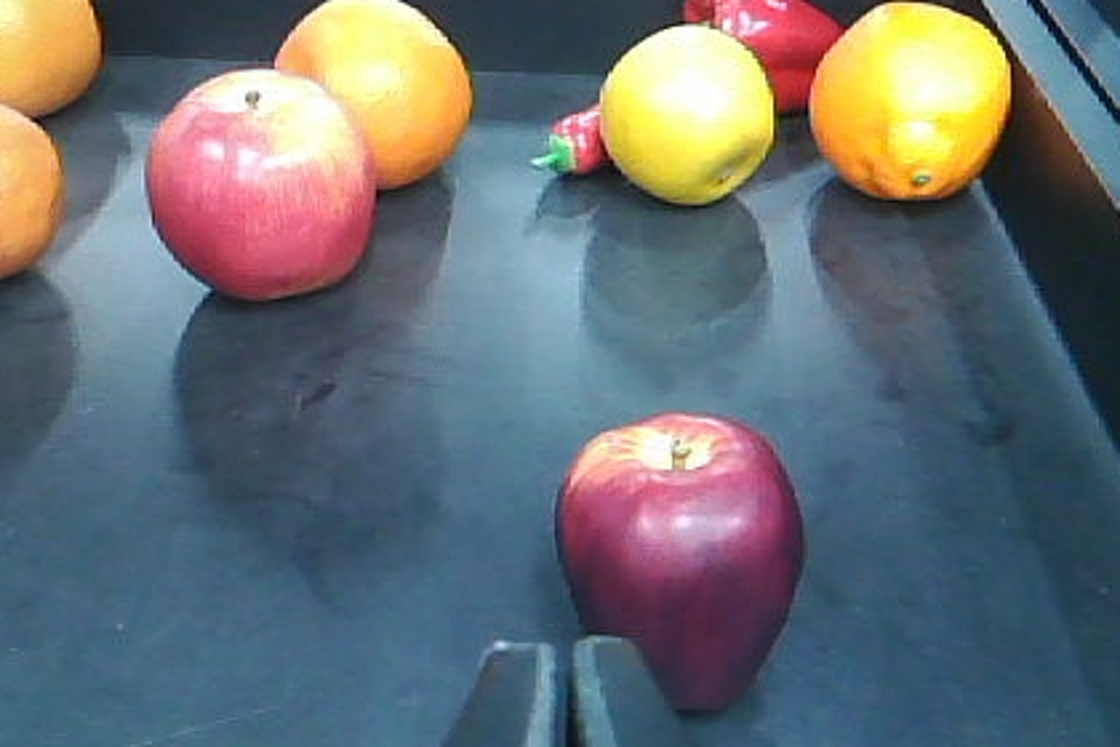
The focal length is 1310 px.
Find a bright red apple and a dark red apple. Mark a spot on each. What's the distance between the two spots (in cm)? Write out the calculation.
Bright red apple: pixel (678, 513), depth ≈ 36.4 cm
Dark red apple: pixel (257, 174), depth ≈ 53.6 cm
Gap across the image ≈ 19.9 cm
Depth gap = 53.6 − 36.4 = 17.2 cm
Straight-line distance = √(gap across the image² + depth gap²) = √(19.9² + 17.2²) = 26.3 cm
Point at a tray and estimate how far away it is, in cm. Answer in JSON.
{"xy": [105, 545], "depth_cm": 46.3}
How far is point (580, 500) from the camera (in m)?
0.385
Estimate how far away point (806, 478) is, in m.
0.479
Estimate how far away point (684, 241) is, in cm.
64.4
